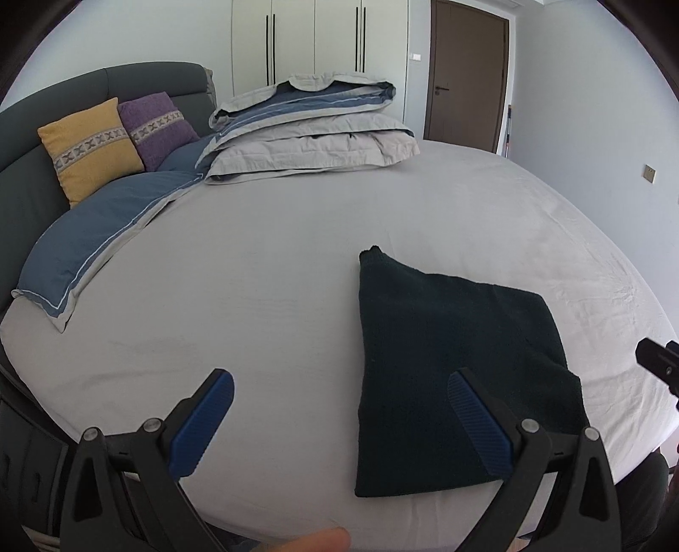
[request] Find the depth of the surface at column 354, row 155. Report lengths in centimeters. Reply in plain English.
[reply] In camera coordinates, the surface at column 354, row 155 has a depth of 69.0 cm.
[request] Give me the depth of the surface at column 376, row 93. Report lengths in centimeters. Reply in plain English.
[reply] Along the camera's viewing axis, the surface at column 376, row 93 is 66.0 cm out.
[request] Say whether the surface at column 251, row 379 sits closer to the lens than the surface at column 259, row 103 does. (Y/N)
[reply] Y
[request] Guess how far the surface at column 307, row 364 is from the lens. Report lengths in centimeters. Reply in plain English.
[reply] The depth of the surface at column 307, row 364 is 25.3 cm.
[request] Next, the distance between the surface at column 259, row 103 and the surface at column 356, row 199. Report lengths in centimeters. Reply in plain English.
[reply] As the crow flies, the surface at column 259, row 103 to the surface at column 356, row 199 is 57.9 cm.
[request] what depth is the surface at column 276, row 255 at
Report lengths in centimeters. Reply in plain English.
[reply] The distance from the camera to the surface at column 276, row 255 is 39.5 cm.
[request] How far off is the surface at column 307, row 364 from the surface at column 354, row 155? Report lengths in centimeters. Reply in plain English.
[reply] As the crow flies, the surface at column 354, row 155 to the surface at column 307, row 364 is 65.1 cm.
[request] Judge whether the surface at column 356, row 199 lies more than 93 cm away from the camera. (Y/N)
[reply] N
